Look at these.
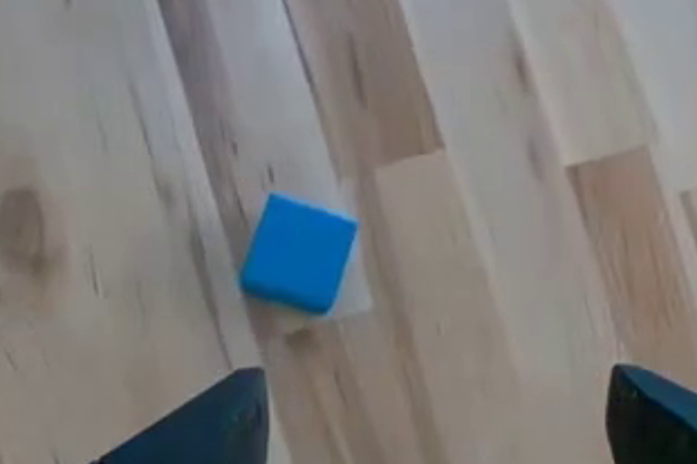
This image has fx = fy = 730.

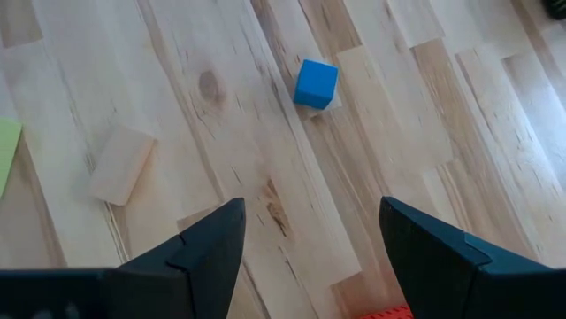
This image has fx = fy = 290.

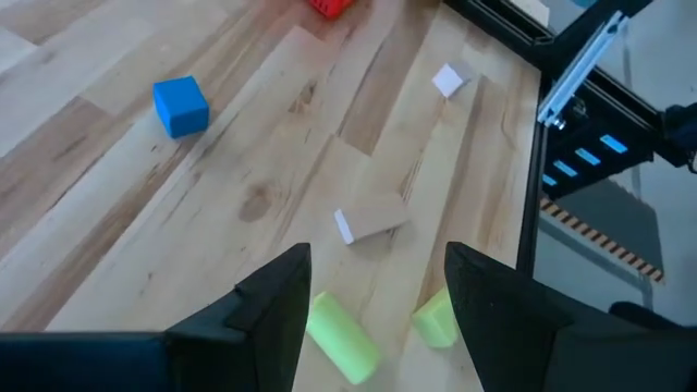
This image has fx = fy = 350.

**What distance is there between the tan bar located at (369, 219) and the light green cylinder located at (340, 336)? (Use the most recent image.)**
9.9 cm.

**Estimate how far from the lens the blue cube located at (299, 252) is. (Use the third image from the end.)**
23.3 cm.

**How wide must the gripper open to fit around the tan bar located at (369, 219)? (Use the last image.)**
2.9 cm.

